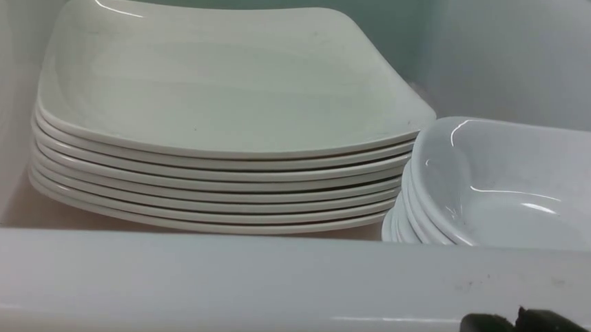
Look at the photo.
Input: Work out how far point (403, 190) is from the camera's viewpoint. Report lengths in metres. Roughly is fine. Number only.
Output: 0.27
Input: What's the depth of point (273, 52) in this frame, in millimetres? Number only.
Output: 493
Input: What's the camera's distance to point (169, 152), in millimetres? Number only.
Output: 318
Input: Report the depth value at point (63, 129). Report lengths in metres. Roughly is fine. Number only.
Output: 0.33
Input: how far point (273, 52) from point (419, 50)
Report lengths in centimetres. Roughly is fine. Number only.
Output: 19
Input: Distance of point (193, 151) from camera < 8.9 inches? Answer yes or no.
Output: No.
